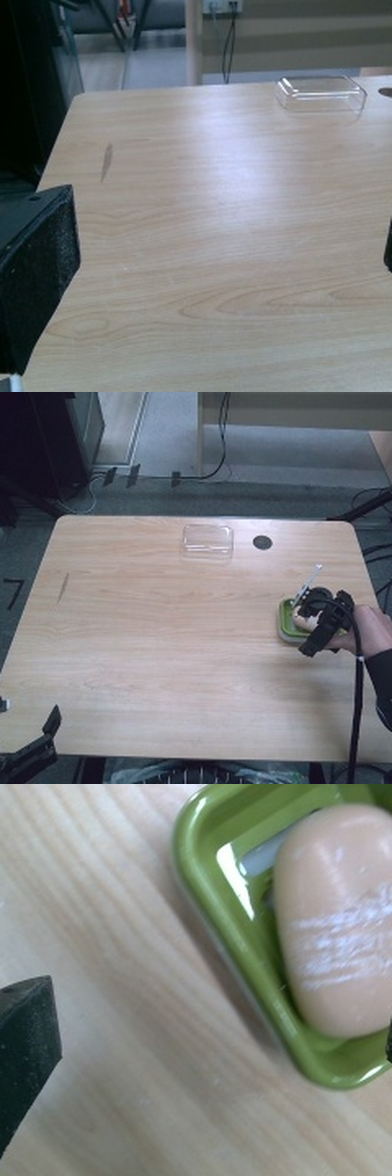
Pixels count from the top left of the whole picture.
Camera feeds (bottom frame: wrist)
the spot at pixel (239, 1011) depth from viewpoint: 17 centimeters
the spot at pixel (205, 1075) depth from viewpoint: 17 centimeters
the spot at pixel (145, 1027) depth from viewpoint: 17 centimeters
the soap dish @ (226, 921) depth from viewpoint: 13 centimeters
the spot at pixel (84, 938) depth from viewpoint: 16 centimeters
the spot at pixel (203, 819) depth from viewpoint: 12 centimeters
